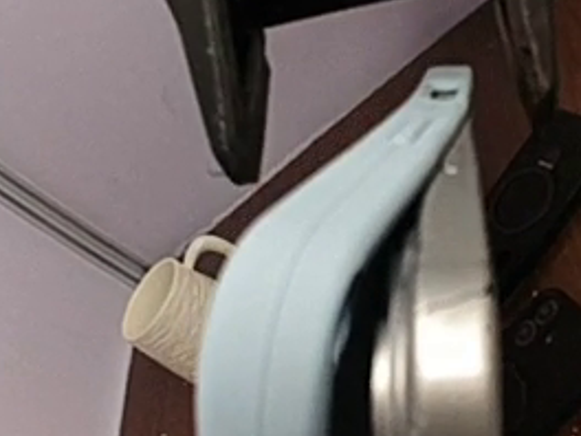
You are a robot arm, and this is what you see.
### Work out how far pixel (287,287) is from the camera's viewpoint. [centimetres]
6.3 cm.

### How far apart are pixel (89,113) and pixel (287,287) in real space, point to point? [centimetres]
86.0 cm.

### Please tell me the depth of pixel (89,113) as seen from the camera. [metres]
0.877 m.

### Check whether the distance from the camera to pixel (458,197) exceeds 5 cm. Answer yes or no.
Yes.

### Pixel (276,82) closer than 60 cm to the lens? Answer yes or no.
No.

